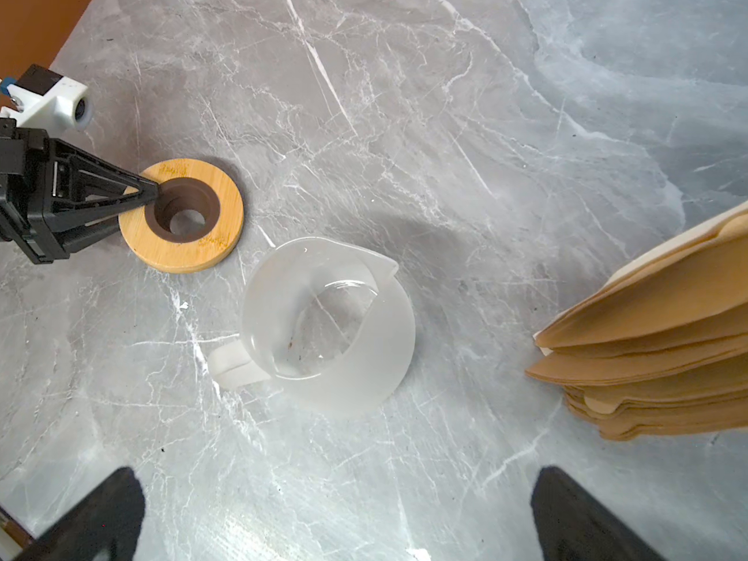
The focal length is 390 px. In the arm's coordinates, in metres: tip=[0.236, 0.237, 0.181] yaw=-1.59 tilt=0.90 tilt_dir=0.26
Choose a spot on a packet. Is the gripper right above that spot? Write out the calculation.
Packet: at (730, 319)
Going straight down, the gripper lands at: (425, 454)
Error right in the picture ≈ 0.137 m
Error up in the picture ≈ 0.052 m
Picture right, in the arm's axes = (cos(yaw), sin(yaw)) = (cos(-1.59), sin(-1.59)) = (-0.019, -1.000)
Picture up, in the arm's axes = (-sin(yaw), cos(yaw)) = (1.000, -0.019)
Move = error right * picture right + error up * picture up = 0.137 * (-0.019, -1.000) + 0.052 * (1.000, -0.019) = (0.049, -0.138) m
New position = tip + move = (0.236, 0.237) + (0.049, -0.138) = (0.285, 0.099) m
Length of the move = sqrt(0.049^2 + (-0.138)^2) = 0.146 m
Lined up (within 0.02 m)? 0.146 >= 0.02, so no
